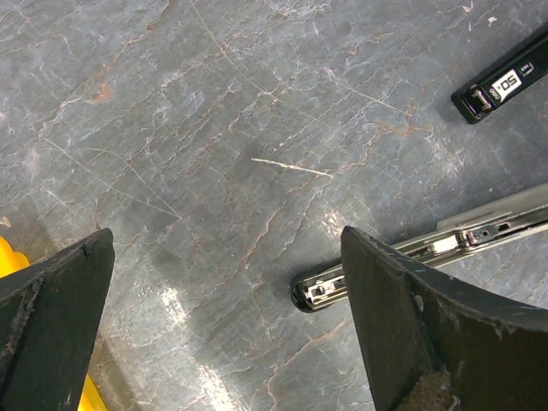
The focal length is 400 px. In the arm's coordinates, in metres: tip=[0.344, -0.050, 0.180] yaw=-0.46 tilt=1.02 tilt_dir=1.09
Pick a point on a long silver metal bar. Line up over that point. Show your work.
Long silver metal bar: pixel (515, 217)
Going straight down, the gripper lands at: (220, 245)
Gap right in the image ≈ 0.234 m
Gap up in the image ≈ 0.020 m
Image right, in the arm's axes = (cos(yaw), sin(yaw)) = (cos(-0.46), sin(-0.46)) = (0.896, -0.444)
Image up, in the arm's axes = (-sin(yaw), cos(yaw)) = (0.444, 0.896)
Move = gap right * image right + gap up * image up = 0.234 * (0.896, -0.444) + 0.020 * (0.444, 0.896) = (0.219, -0.086) m
New position = tip + move = (0.344, -0.050) + (0.219, -0.086) = (0.563, -0.136) m
Distance to move = sqrt(0.219^2 + (-0.086)^2) = 0.235 m
Already lined up (within 0.02 m)? 0.235 >= 0.02, so no
